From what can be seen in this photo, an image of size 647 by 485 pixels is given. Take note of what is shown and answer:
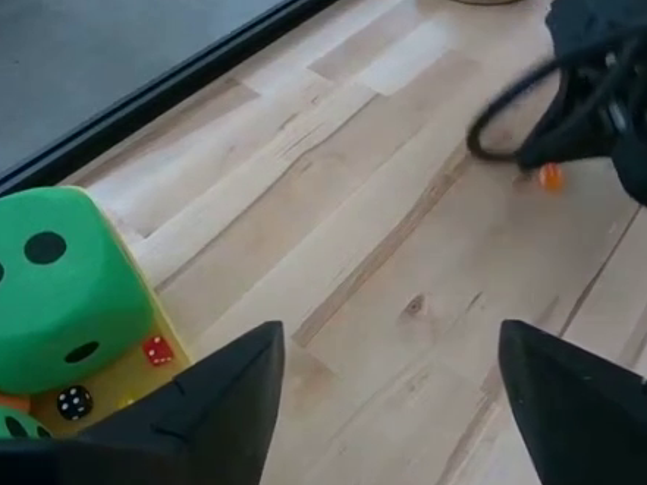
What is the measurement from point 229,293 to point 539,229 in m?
0.222

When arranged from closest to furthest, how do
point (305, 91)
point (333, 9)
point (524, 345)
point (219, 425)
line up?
point (219, 425), point (524, 345), point (305, 91), point (333, 9)

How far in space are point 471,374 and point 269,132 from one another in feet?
0.821

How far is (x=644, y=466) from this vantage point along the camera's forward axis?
0.192 feet

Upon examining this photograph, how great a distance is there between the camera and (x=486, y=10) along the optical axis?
491 millimetres

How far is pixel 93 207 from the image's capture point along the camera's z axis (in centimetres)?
25.0

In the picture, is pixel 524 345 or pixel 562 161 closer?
pixel 524 345

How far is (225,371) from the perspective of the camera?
79 millimetres

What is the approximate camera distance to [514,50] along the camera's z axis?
0.451 m

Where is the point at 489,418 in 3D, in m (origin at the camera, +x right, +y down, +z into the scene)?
(0.094, 0.100, 0.262)

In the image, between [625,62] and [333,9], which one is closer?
[625,62]

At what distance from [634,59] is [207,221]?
288 millimetres

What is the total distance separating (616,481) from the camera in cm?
6.4

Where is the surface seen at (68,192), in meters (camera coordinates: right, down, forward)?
(-0.130, -0.025, 0.250)

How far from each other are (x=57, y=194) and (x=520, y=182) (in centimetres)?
30.7

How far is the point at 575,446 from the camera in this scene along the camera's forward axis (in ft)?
0.242

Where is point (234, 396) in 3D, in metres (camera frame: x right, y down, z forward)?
(-0.014, 0.024, 0.073)

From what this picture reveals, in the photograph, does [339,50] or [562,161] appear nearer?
[562,161]

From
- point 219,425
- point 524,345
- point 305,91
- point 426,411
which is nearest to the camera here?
point 219,425

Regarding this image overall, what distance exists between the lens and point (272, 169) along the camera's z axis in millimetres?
379

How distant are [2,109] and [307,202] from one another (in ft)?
6.357

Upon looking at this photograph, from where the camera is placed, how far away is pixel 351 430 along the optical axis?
0.263 m

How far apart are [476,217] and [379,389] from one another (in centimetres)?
14.7
